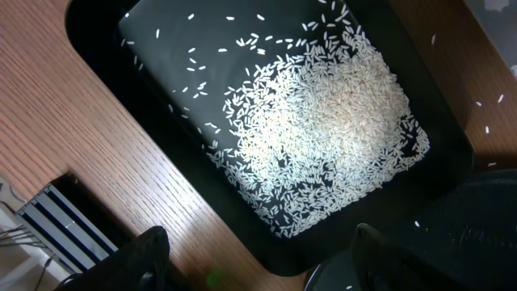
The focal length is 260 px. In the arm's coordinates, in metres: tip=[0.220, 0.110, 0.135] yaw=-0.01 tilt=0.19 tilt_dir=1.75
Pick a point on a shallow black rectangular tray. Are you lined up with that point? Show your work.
Shallow black rectangular tray: pixel (287, 255)
Spot straight below the gripper: (264, 141)
Error right in the picture ≈ 0.025 m
Error up in the picture ≈ -0.109 m
Picture right, in the arm's axes = (cos(yaw), sin(yaw)) = (cos(-0.01), sin(-0.01)) = (1.000, -0.010)
Picture up, in the arm's axes = (-sin(yaw), cos(yaw)) = (0.010, 1.000)
Move = error right · picture right + error up · picture up = 0.025 · (1.000, -0.010) + (-0.109) · (0.010, 1.000) = (0.024, -0.109) m
New position = tip + move = (0.220, 0.110) + (0.024, -0.109) = (0.244, 0.001) m
Distance to move = √(0.024² + (-0.109)²) = 0.112 m
Lined up (within 0.02 m)? 0.112 ≥ 0.02, so no
